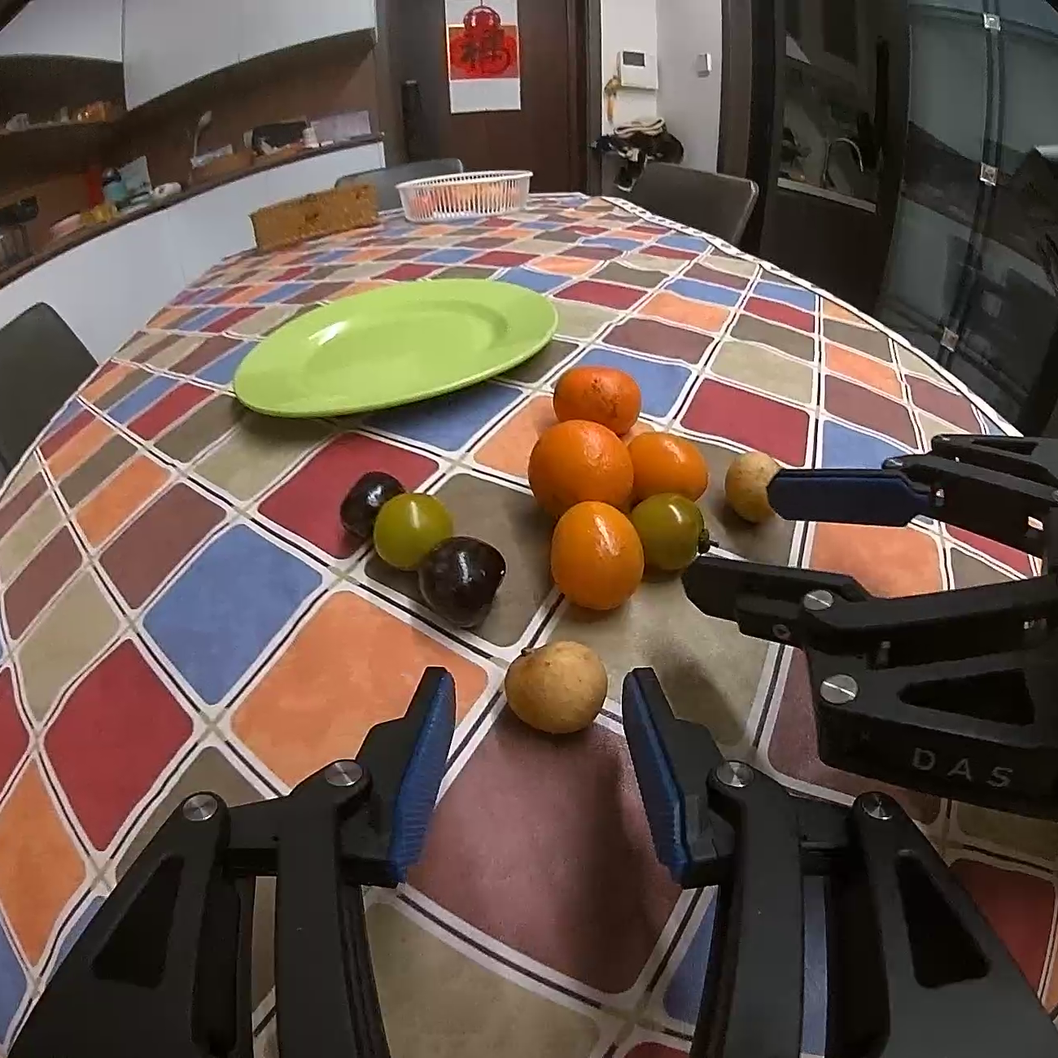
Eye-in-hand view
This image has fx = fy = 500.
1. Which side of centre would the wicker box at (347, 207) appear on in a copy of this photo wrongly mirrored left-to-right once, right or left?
right
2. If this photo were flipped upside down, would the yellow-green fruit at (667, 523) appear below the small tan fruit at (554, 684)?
yes
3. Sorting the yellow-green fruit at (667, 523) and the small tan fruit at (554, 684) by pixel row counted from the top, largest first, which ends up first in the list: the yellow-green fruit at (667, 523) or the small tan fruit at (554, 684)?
the small tan fruit
